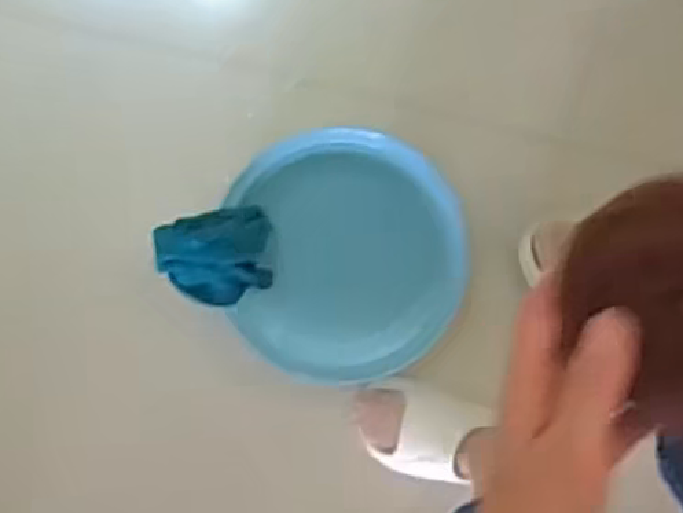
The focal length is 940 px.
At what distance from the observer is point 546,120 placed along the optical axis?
1050mm

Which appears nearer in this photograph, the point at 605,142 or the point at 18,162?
the point at 605,142

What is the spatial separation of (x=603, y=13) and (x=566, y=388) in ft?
2.474

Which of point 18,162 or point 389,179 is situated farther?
point 18,162

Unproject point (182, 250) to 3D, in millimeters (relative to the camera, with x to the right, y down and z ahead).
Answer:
(-179, -6, 1048)

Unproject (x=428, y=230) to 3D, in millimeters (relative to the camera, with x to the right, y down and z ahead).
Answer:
(95, -29, 1037)

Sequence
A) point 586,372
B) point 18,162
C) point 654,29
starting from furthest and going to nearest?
1. point 18,162
2. point 654,29
3. point 586,372

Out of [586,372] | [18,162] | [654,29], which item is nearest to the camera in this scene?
[586,372]

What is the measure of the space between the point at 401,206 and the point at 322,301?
5.45 inches

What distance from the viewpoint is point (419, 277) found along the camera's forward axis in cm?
103.9

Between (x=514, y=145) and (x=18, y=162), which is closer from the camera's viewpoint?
(x=514, y=145)

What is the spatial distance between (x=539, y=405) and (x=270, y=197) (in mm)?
722

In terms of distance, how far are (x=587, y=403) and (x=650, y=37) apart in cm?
77.4

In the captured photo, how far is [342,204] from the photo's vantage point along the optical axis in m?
1.055

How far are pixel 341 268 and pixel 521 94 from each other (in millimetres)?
277

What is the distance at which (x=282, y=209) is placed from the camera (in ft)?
3.502

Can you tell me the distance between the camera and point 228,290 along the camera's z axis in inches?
41.62

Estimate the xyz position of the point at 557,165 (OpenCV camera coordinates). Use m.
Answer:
(0.241, -0.102, 1.059)

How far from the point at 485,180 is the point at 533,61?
5.55 inches

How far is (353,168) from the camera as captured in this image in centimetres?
105.3

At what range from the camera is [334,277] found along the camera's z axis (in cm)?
105.6

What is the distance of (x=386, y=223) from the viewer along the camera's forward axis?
3.425ft

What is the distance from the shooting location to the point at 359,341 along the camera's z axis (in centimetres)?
103.9
